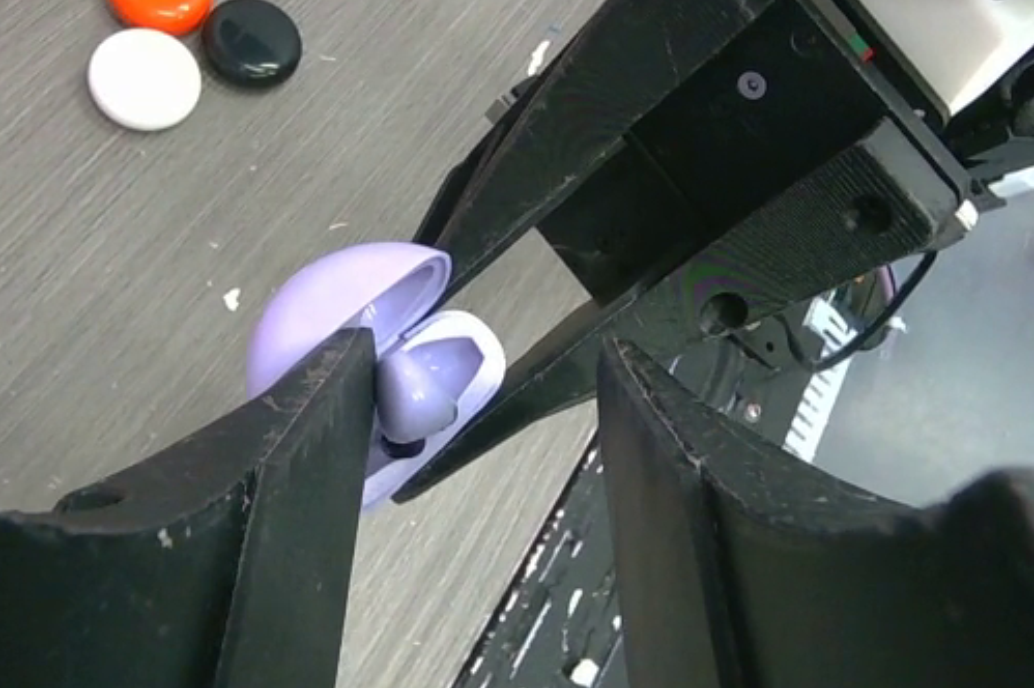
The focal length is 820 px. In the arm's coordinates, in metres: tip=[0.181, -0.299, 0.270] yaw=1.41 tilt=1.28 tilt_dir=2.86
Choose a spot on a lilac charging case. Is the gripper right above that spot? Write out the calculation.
Lilac charging case: at (382, 287)
Where the gripper would land: (458, 361)
Offset right in the image ≈ -0.021 m
Offset up in the image ≈ 0.008 m
Image right, in the arm's axes = (cos(yaw), sin(yaw)) = (cos(1.41), sin(1.41)) = (0.160, 0.987)
Image up, in the arm's axes = (-sin(yaw), cos(yaw)) = (-0.987, 0.160)
Move = offset right · image right + offset up · image up = -0.021 · (0.160, 0.987) + 0.008 · (-0.987, 0.160) = (-0.011, -0.019) m
New position = tip + move = (0.181, -0.299) + (-0.011, -0.019) = (0.170, -0.318) m
Distance to move = √((-0.011)² + (-0.019)²) = 0.022 m
Lined up (within 0.02 m)? 0.022 ≥ 0.02, so no
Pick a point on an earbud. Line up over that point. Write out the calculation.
Earbud: at (415, 407)
Where the gripper would land: (458, 361)
Offset right in the image ≈ -0.009 m
Offset up in the image ≈ -0.011 m
Image right, in the arm's axes = (cos(yaw), sin(yaw)) = (cos(1.41), sin(1.41)) = (0.160, 0.987)
Image up, in the arm's axes = (-sin(yaw), cos(yaw)) = (-0.987, 0.160)
Move = offset right · image right + offset up · image up = -0.009 · (0.160, 0.987) + (-0.011) · (-0.987, 0.160) = (0.009, -0.011) m
New position = tip + move = (0.181, -0.299) + (0.009, -0.011) = (0.190, -0.310) m
Distance to move = √(0.009² + (-0.011)²) = 0.014 m
Lined up before moving (within 0.02 m)? 0.014 < 0.02, so yes
